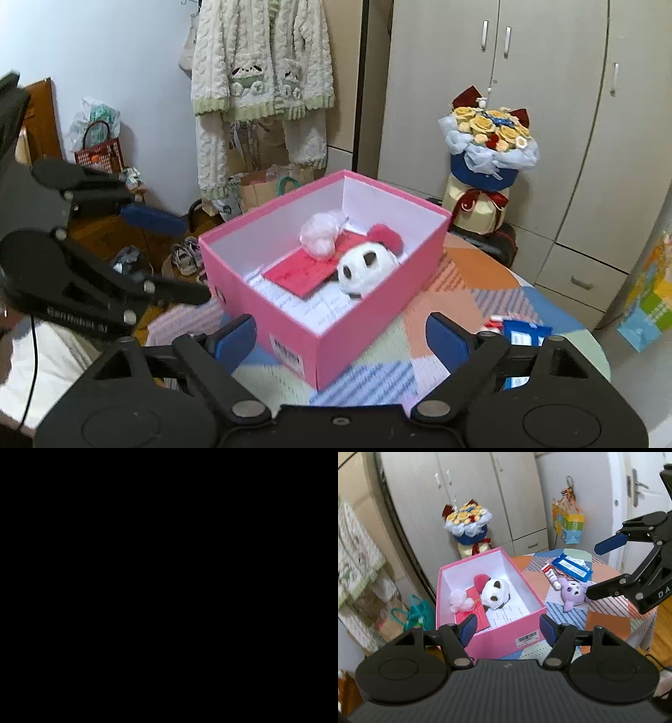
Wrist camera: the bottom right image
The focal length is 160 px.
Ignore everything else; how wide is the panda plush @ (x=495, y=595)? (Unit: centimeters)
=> 7 cm.
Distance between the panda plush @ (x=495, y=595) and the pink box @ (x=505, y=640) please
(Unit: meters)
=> 0.14 m.
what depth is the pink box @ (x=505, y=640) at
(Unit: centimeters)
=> 27 cm.
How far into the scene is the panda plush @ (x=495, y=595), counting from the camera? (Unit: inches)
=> 15 in.
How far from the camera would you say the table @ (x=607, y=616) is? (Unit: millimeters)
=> 322 mm.
